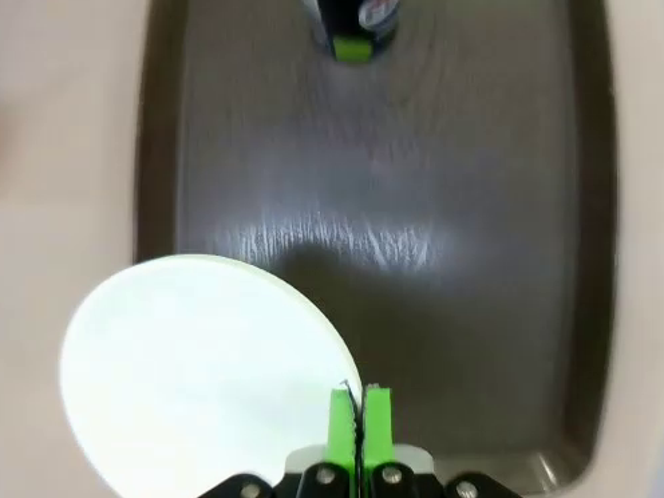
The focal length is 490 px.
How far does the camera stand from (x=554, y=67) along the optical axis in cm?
27.0

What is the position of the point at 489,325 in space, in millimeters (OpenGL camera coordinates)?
(95, -46, -280)

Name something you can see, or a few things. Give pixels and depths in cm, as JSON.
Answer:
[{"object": "white bowl", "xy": [197, 371], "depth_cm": 16.4}, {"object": "black can", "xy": [347, 0], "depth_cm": 19.6}]

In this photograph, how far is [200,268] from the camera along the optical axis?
154 mm

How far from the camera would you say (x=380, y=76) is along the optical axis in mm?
279

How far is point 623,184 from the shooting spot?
26.9cm

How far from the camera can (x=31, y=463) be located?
0.32m

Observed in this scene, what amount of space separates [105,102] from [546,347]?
33.0 cm

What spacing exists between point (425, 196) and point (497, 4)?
136mm

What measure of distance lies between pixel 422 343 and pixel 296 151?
137 mm

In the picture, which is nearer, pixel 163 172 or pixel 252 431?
pixel 252 431

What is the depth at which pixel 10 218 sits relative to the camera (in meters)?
0.31

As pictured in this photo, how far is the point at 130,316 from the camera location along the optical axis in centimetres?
15.9

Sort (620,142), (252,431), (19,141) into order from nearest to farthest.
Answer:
(252,431) < (620,142) < (19,141)

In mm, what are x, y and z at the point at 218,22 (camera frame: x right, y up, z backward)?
(-74, 147, -286)

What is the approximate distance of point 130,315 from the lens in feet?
0.52

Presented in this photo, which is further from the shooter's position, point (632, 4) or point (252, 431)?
point (632, 4)
